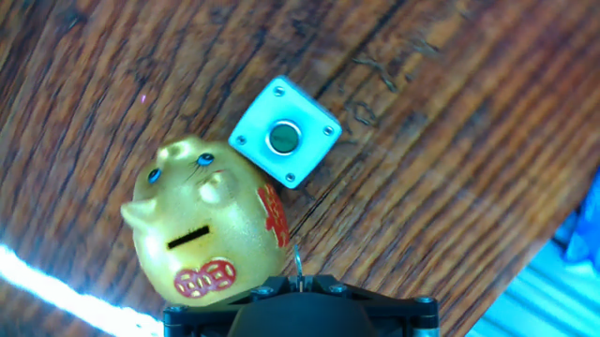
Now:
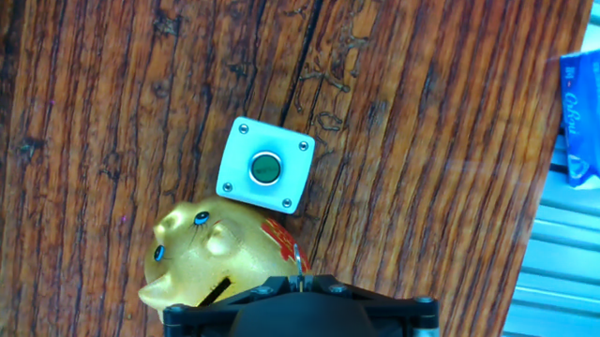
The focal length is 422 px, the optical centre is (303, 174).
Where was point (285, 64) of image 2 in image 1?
[346, 40]
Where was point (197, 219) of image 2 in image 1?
[201, 159]
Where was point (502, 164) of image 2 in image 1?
[509, 217]
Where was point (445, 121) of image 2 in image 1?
[474, 157]
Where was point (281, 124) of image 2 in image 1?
[317, 97]
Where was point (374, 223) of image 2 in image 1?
[364, 223]
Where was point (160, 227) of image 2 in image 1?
[165, 151]
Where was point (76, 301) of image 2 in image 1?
[63, 183]
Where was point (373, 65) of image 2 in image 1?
[430, 77]
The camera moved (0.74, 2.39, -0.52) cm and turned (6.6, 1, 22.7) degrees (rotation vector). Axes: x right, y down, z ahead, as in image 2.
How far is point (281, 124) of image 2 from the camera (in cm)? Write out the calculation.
In image 1: (317, 97)
Lens distortion: small
With the camera's turn undone = (317, 97) rotated by (-6.6, -1, -22.7) degrees = (289, 147)
Disparity in y = 147 - 124 = 23 px
Pixels from centre = 147 - 174 = -27 px
Depth = (focal length * move down - pixels from centre * move ahead) / disparity = (422 * 2.39 - (-27) * (-0.52)) / 23 = (1008.58 - 14.04) / 23 = 994.54 / 23 = 43.2 cm
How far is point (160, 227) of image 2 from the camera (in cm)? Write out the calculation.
In image 1: (165, 151)
Lens distortion: small
With the camera's turn undone = (165, 151) rotated by (-6.6, -1, -22.7) degrees = (167, 256)
Disparity in y = 256 - 227 = 29 px
Pixels from centre = 256 - 174 = 82 px
Depth = (focal length * move down - pixels from centre * move ahead) / disparity = (422 * 2.39 - 82 * (-0.52)) / 29 = (1008.58 - (-42.64)) / 29 = 1051.22 / 29 = 36.2 cm
